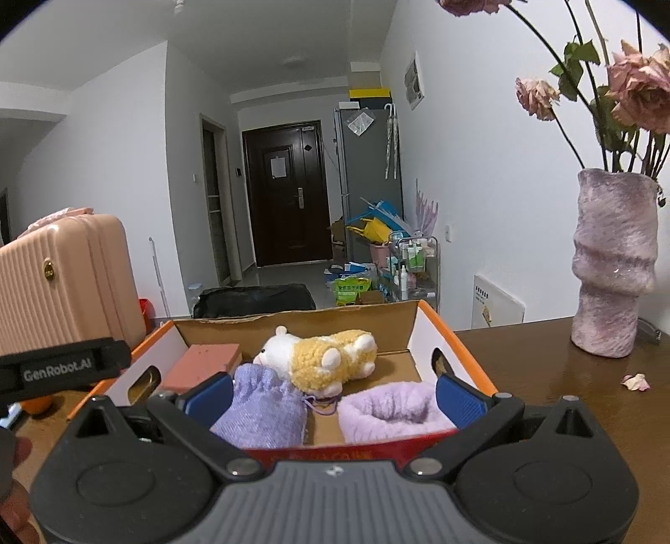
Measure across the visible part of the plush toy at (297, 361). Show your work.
Real size ≈ 13.6 cm
Edge pixels: (254, 359), (374, 366)
Size in pixels = √((374 − 254)² + (366 − 359)²) = 120 px
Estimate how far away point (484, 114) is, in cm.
94.2
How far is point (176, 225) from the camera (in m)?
2.409
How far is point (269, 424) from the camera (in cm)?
23.3
